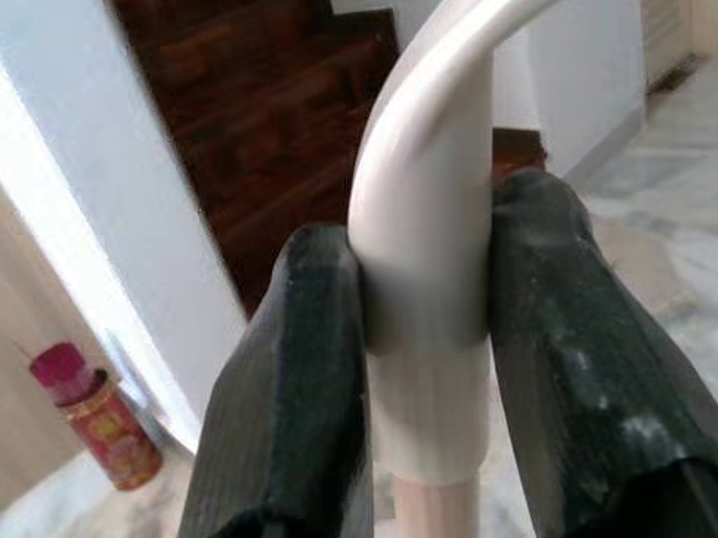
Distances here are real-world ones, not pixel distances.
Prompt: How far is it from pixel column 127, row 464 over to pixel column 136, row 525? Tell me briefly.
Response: Straight line: 11.2 centimeters.

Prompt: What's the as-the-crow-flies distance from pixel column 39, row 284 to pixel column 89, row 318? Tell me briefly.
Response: The distance is about 11.3 centimeters.

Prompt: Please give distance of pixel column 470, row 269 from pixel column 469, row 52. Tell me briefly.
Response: It comes to 3.2 centimeters.

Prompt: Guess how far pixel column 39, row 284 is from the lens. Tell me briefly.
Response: About 116.5 centimeters from the camera.

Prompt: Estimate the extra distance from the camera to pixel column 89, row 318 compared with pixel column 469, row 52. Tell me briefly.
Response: My estimate is 113.1 centimeters.

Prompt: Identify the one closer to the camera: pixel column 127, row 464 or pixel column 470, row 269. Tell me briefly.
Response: Pixel column 470, row 269 is nearer the lens.

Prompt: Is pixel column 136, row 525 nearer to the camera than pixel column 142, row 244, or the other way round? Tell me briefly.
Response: I'd say pixel column 142, row 244.

